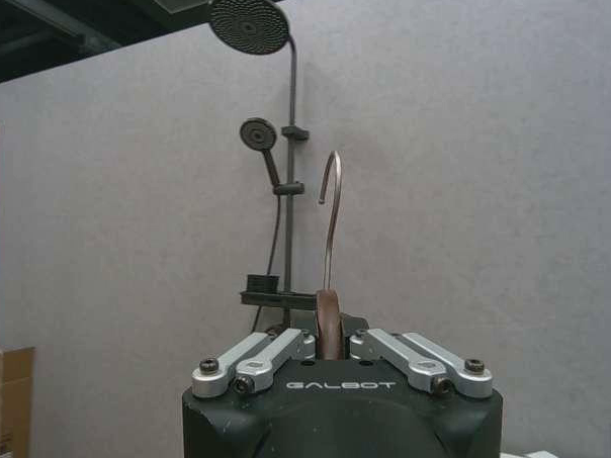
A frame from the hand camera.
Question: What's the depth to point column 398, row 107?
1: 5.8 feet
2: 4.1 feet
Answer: 2

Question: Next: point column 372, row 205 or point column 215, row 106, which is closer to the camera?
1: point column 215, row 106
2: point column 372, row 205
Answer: 2

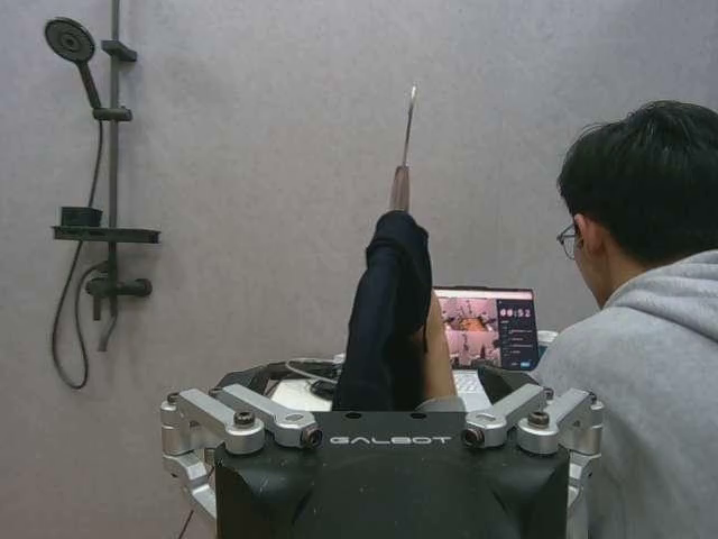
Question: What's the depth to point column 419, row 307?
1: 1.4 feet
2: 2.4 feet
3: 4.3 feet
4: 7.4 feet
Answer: 1

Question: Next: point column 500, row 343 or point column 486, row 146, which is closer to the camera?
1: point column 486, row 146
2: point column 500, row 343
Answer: 2

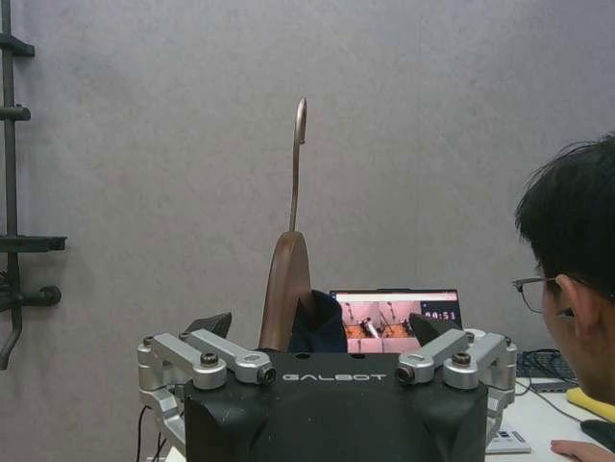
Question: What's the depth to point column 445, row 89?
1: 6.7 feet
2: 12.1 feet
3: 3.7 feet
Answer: 3

